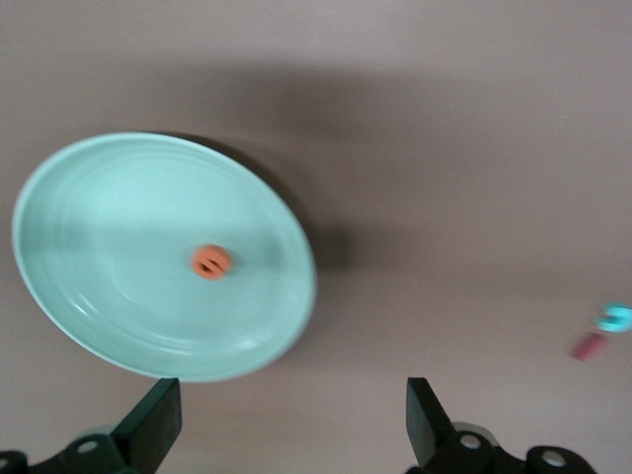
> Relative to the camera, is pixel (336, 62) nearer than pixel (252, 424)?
yes
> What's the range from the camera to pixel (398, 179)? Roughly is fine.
0.25m
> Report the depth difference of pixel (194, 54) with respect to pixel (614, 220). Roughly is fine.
-0.05m
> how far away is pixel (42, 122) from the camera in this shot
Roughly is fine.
0.24m
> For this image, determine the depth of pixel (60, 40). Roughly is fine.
0.21m
